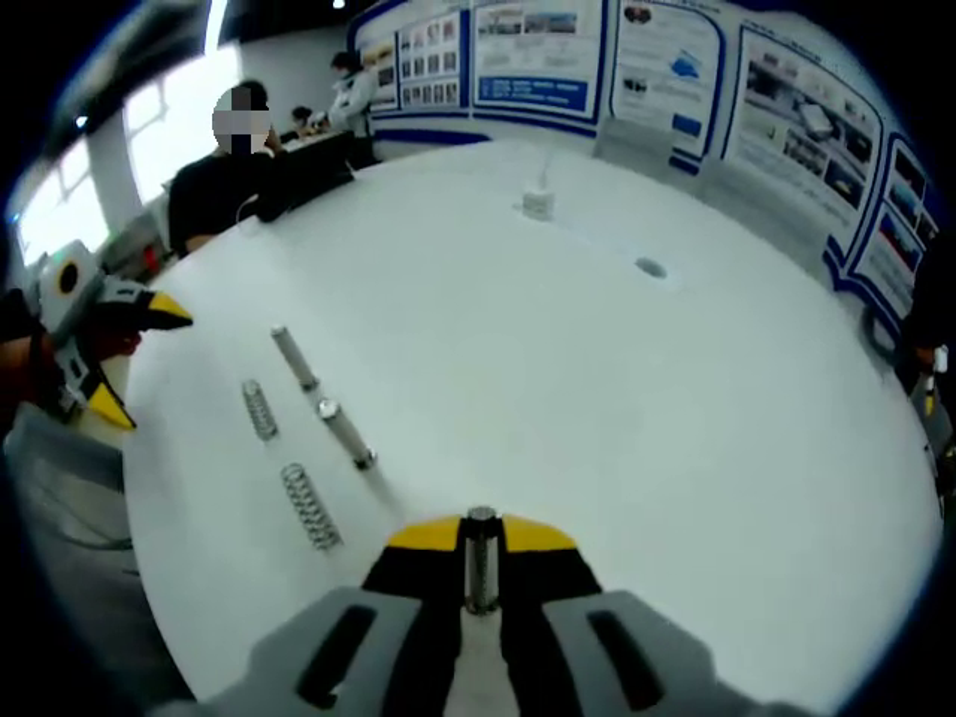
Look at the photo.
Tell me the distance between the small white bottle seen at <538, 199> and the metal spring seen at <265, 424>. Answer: 38.8 cm
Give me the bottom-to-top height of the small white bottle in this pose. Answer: 4.3 cm
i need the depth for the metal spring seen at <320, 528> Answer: 14.3 cm
